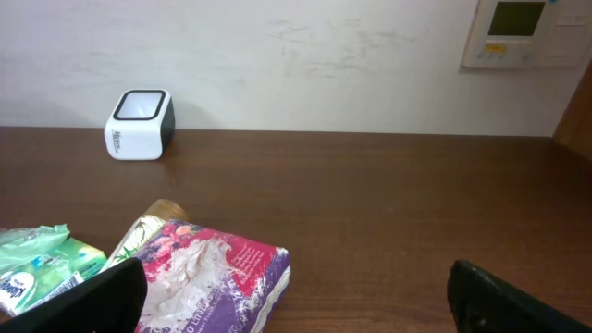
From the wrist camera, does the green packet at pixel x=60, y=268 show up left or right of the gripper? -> Left
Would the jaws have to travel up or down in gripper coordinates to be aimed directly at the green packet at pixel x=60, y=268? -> Down
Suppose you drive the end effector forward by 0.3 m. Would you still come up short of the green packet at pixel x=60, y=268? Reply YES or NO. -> NO
